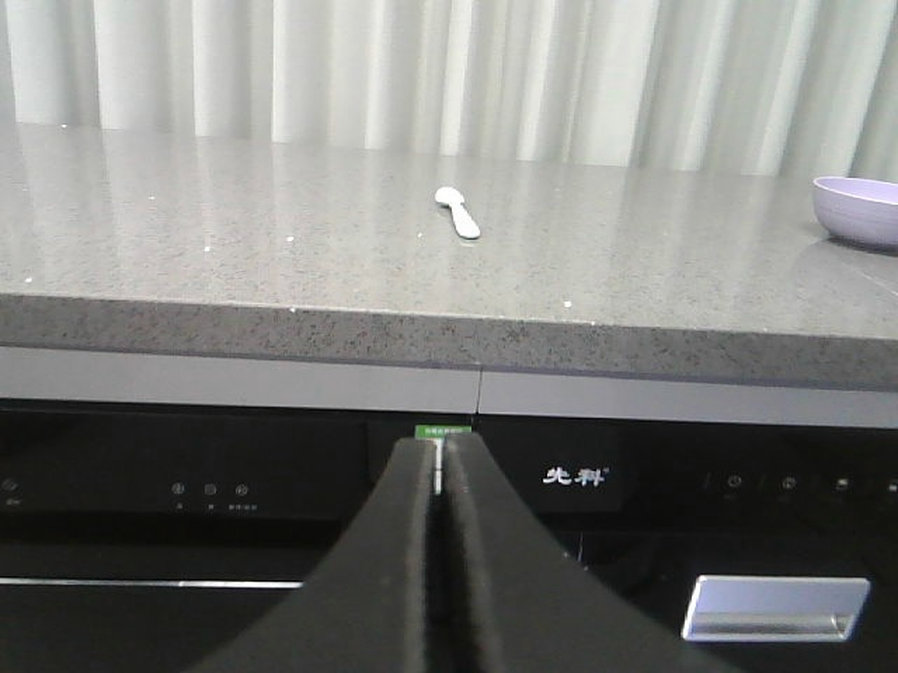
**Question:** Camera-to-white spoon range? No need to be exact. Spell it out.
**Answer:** Sixty-nine centimetres

